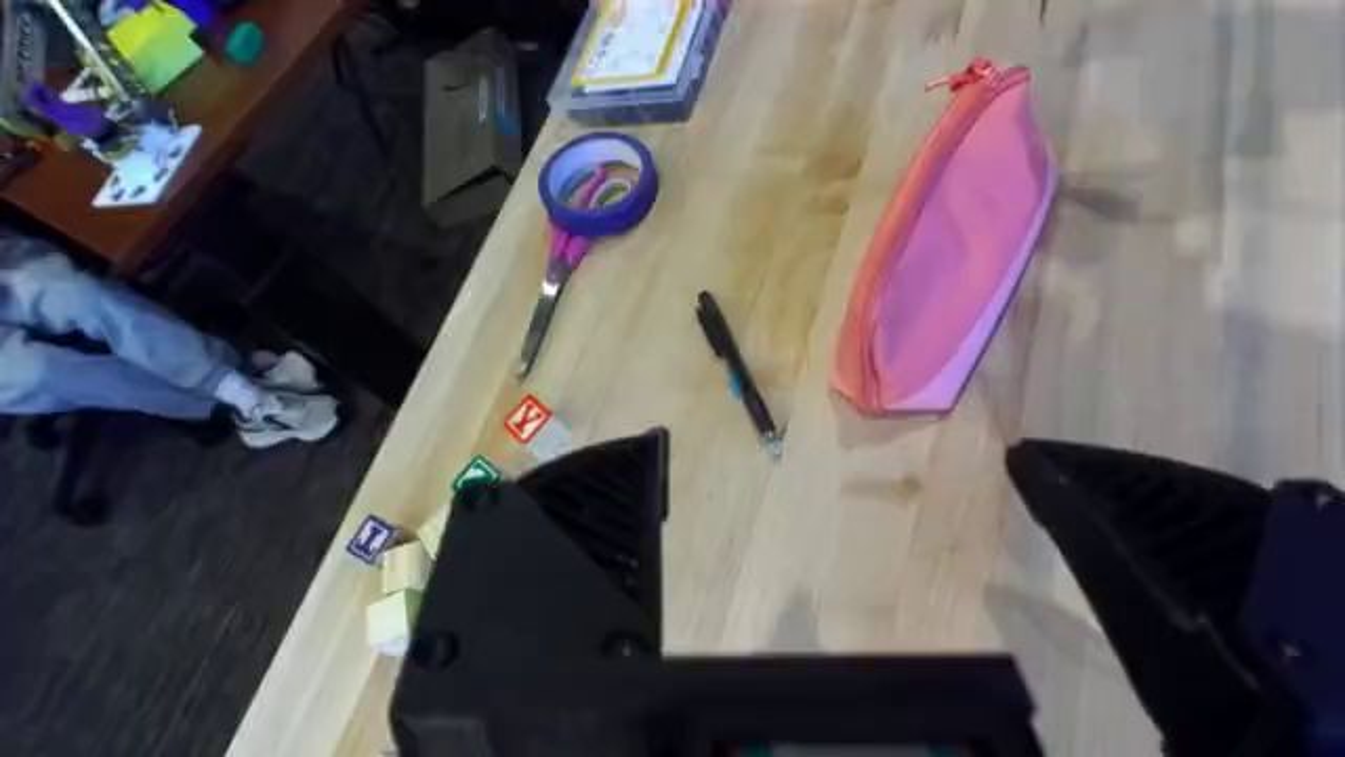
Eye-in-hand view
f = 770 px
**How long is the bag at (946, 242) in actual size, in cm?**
22.5 centimetres.

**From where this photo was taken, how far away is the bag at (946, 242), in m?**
The bag at (946, 242) sits about 0.430 metres away.

